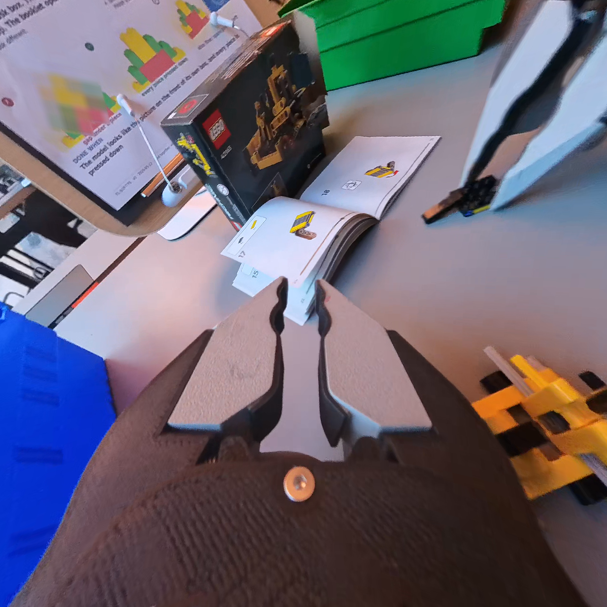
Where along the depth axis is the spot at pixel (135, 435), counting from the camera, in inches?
Approximately 2.4 in
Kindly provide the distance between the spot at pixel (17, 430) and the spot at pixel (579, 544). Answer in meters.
Approximately 0.277 m
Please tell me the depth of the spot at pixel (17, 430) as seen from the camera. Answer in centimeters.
Approximately 14.5 cm
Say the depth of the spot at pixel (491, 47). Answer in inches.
Approximately 12.1 in
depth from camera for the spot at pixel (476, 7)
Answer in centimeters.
Approximately 27.4 cm
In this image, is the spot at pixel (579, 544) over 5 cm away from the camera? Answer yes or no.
Yes
